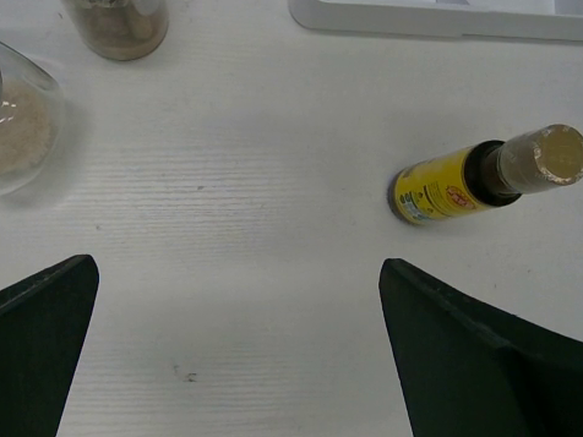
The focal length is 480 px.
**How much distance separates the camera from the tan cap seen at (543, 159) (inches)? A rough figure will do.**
8 in

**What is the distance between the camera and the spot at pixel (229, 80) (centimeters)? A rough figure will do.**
34 cm

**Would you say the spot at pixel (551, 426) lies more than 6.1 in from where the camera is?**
no

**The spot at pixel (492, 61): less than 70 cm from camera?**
yes

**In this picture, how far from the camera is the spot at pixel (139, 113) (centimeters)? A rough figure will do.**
33 cm

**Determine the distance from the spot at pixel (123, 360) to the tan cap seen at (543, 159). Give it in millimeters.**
269 mm

